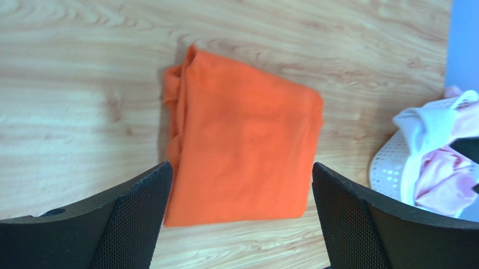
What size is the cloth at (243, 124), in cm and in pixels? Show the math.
Actual span: about 20.8 cm
Endpoints: (243, 63), (243, 220)
Span in the image = 220 - 63 = 157 px
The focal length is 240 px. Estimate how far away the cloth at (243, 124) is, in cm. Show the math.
Distance = focal length * actual span / span in the image = 240 * 20.8 / 157 = 31.8 cm
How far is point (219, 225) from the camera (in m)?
0.35
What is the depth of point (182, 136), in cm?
27.7
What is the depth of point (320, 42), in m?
0.42
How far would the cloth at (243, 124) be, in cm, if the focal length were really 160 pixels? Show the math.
Distance = focal length * actual span / span in the image = 160 * 20.8 / 157 = 21.2 cm
